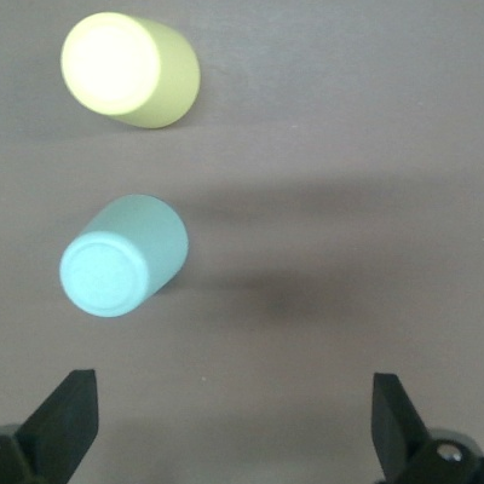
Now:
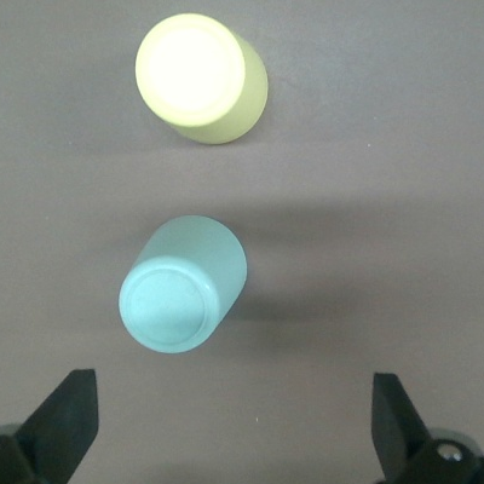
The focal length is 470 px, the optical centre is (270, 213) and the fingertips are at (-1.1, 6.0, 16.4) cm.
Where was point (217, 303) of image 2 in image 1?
[147, 272]
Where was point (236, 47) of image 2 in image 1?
[150, 42]
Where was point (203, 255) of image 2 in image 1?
[135, 230]
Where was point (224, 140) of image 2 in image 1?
[160, 125]
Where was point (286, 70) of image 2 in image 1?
[215, 58]
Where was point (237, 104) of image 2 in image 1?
[158, 93]
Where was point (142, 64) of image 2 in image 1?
[65, 59]
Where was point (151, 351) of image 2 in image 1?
[91, 315]
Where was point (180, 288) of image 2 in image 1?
[112, 259]
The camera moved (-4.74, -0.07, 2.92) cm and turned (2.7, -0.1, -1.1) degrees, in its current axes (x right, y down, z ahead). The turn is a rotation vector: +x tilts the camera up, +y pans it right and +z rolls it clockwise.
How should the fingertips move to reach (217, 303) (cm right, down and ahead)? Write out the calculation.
Same point in image 1: (147, 272)
Lens distortion: small
Without the rotation = (147, 272) rotated by (-2.7, 0.1, 1.1) degrees = (146, 292)
Parallax in x = 146 − 217 = -71 px
Pixels from centre = 146 − 270 = -124 px
Depth = (focal length × move right − pixels from centre × move ahead) / parallax = (470 × (-4.74) − (-124) × 2.92) / (-71) = (-2227.8 − (-362.08)) / (-71) = -1865.72 / (-71) = 26.3 cm
Right of the camera = (x − centre x) × depth / focal length = (217 − 270) × 26.3 / 470 = -3.0 cm
Down from the camera = (y − centre y) × depth / focal length = (303 − 213) × 26.3 / 470 = 5.0 cm
From the fingertips = (right, down, depth) − fingertips = (-3.0, 5.0, 26.3) − (-1.1, 6.0, 16.4) = (-1.9, -1.0, 9.9) cm
Between the fingers? no
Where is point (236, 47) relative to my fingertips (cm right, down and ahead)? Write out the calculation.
Same point in image 1: (150, 42)
Lens distortion: small
Without the rotation = (150, 42) rotated by (-2.7, 0.1, 1.1) degrees = (156, 65)
Parallax in x = 156 − 236 = -80 px
Pixels from centre = 156 − 270 = -114 px
Depth = (focal length × move right − pixels from centre × move ahead) / parallax = (470 × (-4.74) − (-114) × 2.92) / (-80) = (-2227.8 − (-332.88)) / (-80) = -1894.92 / (-80) = 23.7 cm
Right of the camera = (x − centre x) × depth / focal length = (236 − 270) × 23.7 / 470 = -1.7 cm
Down from the camera = (y − centre y) × depth / focal length = (47 − 213) × 23.7 / 470 = -8.4 cm
From the fingertips = (right, down, depth) − fingertips = (-1.7, -8.4, 23.7) − (-1.1, 6.0, 16.4) = (-0.6, -14.4, 7.3) cm
Between the fingers? no
